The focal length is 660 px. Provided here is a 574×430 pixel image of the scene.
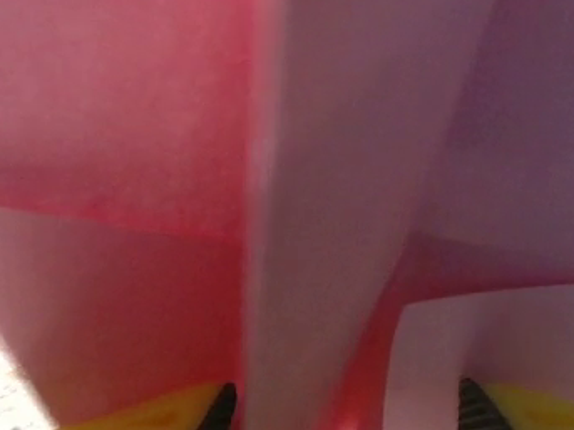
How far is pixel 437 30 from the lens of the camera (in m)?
0.08

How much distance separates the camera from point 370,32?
0.264ft

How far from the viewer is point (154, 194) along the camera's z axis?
98mm

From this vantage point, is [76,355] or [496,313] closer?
[496,313]

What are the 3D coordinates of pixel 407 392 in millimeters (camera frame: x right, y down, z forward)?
(18, 26, 97)

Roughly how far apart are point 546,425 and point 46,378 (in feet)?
0.27

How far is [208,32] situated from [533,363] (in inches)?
2.53

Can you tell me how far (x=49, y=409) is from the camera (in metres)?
0.12

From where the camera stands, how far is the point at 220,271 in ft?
0.32

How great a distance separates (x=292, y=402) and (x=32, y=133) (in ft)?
0.18

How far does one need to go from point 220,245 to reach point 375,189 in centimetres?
2.5

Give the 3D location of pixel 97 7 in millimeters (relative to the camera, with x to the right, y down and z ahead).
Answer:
(-26, -29, 92)

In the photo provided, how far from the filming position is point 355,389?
0.10 metres

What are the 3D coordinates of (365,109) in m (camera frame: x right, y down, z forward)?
(0.010, -0.014, 0.084)

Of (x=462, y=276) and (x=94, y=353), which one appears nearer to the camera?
(x=462, y=276)

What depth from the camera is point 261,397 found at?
0.10m

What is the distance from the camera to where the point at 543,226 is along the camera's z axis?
0.277 feet

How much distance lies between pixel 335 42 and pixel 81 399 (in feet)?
0.24

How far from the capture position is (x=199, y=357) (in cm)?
10.3

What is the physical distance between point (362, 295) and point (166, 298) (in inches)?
1.18

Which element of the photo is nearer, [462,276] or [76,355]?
[462,276]
